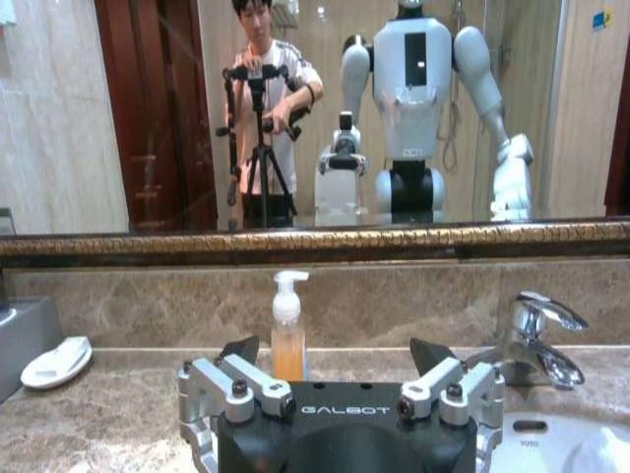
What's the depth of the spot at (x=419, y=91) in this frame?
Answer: 1.12 m.
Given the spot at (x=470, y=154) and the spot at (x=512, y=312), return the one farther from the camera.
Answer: The spot at (x=470, y=154).
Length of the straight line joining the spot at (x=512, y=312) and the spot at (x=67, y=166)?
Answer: 1.20 m.
